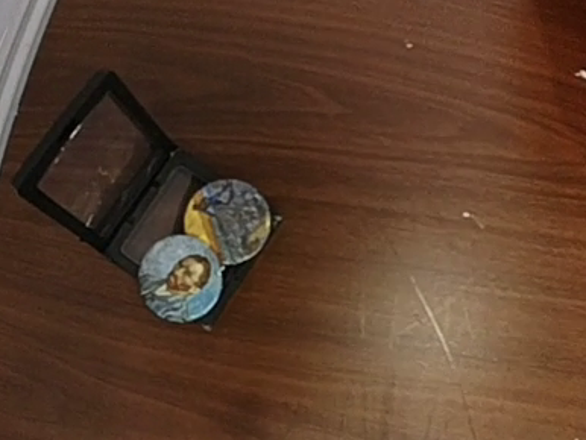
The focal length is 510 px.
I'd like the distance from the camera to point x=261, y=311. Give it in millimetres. 261mm.
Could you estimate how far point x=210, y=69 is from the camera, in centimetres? 28.9cm.
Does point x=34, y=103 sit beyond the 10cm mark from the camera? Yes.
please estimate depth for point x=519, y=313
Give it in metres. 0.265m.
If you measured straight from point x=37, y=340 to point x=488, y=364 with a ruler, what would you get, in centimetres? 24.9cm.
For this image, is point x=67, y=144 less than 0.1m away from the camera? No.
